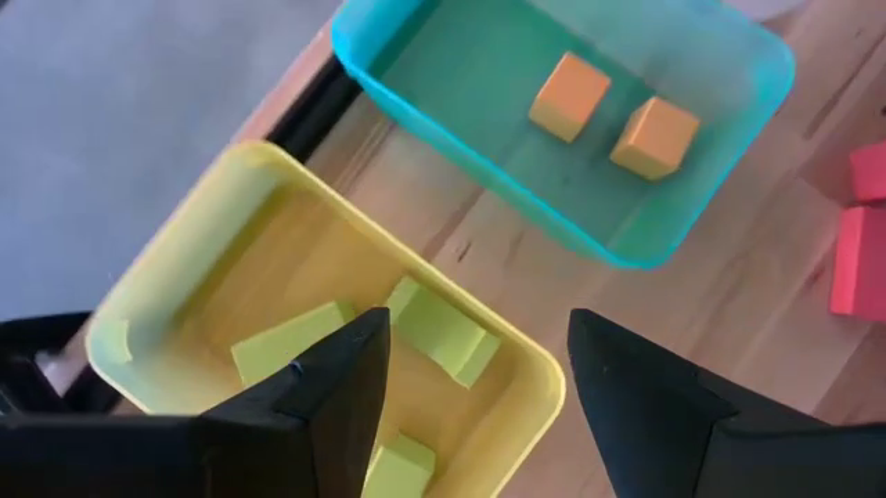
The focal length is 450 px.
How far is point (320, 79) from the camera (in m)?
0.249
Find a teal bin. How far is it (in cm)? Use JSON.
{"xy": [450, 60], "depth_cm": 26.7}
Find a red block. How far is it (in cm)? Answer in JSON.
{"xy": [860, 271], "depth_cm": 24.2}
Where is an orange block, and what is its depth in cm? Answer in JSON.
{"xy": [576, 85], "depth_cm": 23.5}
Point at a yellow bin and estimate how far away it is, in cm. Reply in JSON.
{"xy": [266, 249], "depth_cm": 25.9}
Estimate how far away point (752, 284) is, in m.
0.254
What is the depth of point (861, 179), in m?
0.251
